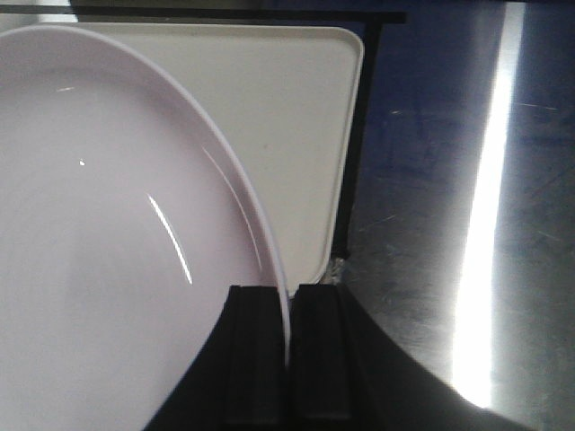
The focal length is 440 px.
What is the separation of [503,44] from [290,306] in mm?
372

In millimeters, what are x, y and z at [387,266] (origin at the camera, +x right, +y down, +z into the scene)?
(66, 43, 295)

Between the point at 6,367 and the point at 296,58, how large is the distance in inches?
12.87

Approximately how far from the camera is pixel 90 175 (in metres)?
0.164

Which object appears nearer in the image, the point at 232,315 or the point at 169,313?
the point at 232,315

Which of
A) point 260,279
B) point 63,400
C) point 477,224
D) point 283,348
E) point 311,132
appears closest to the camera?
point 283,348

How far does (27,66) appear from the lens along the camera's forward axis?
0.519 ft

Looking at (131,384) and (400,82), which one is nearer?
(131,384)

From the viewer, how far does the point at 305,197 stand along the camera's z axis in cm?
32.8

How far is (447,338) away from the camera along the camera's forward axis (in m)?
0.267

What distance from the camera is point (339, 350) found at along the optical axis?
89 millimetres

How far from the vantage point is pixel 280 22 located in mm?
438

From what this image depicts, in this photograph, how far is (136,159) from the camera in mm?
159

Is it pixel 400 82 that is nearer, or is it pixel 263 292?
pixel 263 292

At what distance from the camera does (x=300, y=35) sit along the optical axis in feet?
1.389

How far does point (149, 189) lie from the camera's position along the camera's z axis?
0.157 meters

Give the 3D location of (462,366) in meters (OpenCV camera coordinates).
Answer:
(0.101, 0.095, 0.259)

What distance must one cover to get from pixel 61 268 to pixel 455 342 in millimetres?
216

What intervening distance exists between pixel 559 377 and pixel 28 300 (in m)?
0.269

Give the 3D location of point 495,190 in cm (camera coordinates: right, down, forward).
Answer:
(14.6, -0.8, 31.4)

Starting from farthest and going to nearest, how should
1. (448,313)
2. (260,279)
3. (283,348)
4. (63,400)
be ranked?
(448,313), (63,400), (260,279), (283,348)

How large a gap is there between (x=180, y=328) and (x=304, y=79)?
28.7 centimetres

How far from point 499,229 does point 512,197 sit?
28mm
